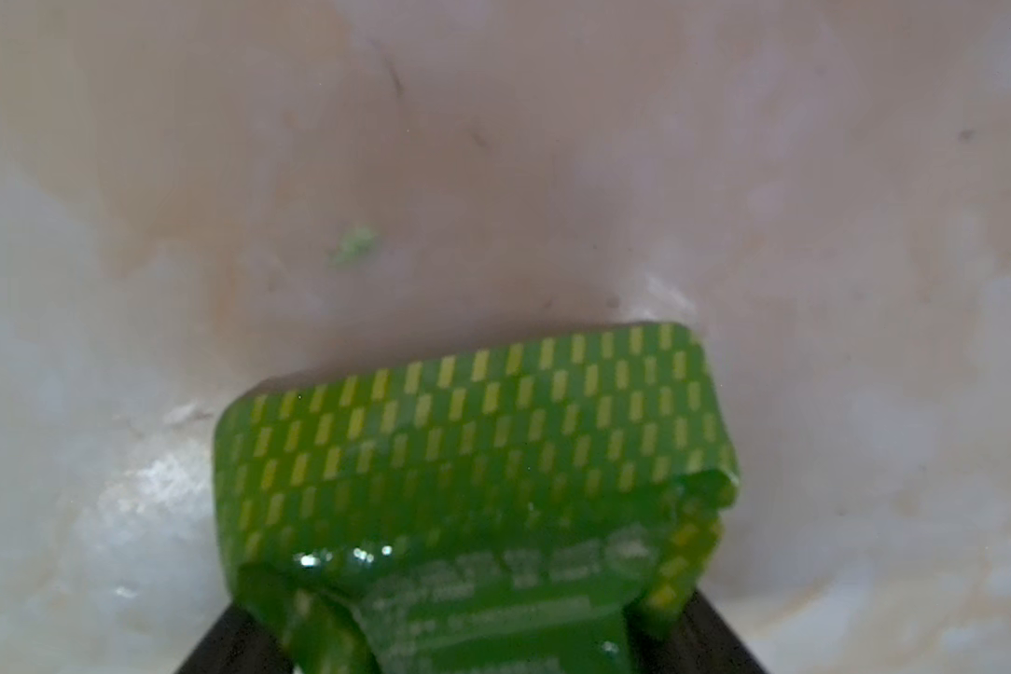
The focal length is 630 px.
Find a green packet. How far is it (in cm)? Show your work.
Location: (469, 509)
Opposite edges: (272, 630), (703, 568)
Size in the image = √((703 - 272)² + (630 - 568)²) = 435 px
Physical size ≈ 5.1 cm
Depth = focal length × physical size / size in the image = 630 × 5.1 / 435 = 7.4 cm
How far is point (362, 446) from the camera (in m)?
0.076
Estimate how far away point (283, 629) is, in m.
0.072
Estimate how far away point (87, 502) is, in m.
0.095
